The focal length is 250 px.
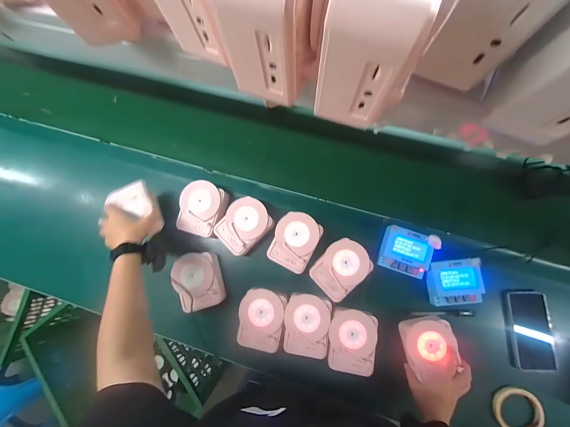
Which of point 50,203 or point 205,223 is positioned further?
point 50,203

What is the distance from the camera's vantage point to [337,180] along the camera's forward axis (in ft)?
2.981

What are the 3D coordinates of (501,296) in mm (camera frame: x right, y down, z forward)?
(499, 193, 570)

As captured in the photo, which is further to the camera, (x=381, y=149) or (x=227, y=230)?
(x=381, y=149)

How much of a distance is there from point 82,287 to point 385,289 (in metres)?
1.376

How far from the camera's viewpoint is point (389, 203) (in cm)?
80.6

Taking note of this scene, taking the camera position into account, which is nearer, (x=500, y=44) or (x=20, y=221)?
(x=500, y=44)

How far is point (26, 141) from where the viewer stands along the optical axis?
863 millimetres

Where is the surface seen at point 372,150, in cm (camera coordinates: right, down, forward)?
(29.4, -21.2, 83.5)

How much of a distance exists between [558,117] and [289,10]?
16.5 cm

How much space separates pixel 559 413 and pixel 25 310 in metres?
2.125

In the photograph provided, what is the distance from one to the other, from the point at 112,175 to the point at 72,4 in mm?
1105

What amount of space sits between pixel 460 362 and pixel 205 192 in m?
0.674

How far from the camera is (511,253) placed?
1.888ft

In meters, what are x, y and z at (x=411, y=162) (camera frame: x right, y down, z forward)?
(0.385, -0.155, 0.756)

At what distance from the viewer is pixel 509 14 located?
0.128 m

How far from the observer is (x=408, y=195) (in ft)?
2.511

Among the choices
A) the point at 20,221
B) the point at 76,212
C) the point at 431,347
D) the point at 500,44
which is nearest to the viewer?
the point at 500,44

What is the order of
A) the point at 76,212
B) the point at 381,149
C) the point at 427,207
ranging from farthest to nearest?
the point at 76,212 → the point at 381,149 → the point at 427,207

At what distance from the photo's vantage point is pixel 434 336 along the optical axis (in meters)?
0.524

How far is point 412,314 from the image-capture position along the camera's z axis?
1.899 ft

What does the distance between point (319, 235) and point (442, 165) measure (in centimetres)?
41.9

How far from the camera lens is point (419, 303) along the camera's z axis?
1.889 feet
